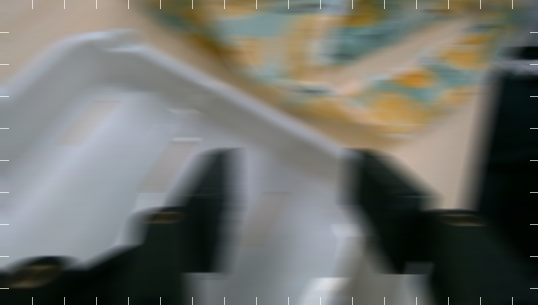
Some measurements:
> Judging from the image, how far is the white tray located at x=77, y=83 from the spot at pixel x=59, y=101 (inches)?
about 0.5 inches
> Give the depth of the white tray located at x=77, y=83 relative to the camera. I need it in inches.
about 6.1 inches
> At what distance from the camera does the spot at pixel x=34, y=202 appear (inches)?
about 5.6 inches
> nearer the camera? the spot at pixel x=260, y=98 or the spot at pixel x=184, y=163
the spot at pixel x=184, y=163
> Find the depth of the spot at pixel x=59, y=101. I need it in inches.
about 5.9 inches
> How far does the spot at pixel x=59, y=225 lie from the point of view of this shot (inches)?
about 5.6 inches
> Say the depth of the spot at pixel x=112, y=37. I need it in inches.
about 5.7 inches
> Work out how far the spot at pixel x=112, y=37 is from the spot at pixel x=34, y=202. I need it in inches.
about 3.8 inches
